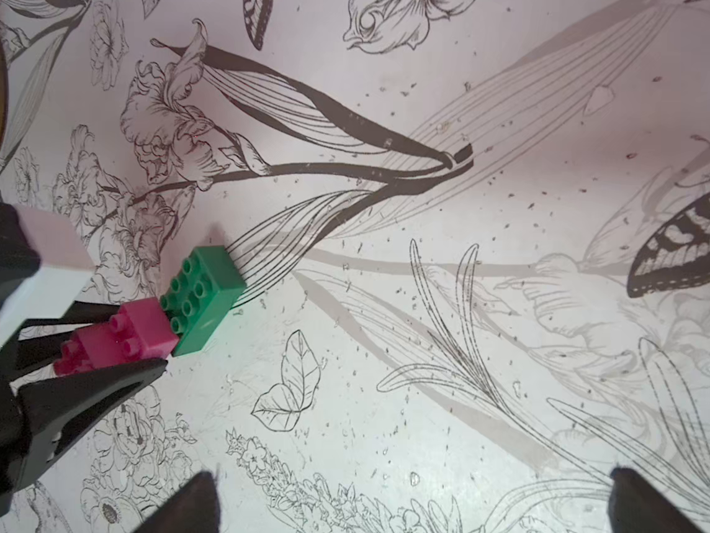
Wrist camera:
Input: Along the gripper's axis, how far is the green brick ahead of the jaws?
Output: The axial distance from the jaws to the green brick is 14.3 centimetres.
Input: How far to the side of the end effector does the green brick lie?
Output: To line the gripper up with the green brick, it needs to move 12.4 centimetres to the left.
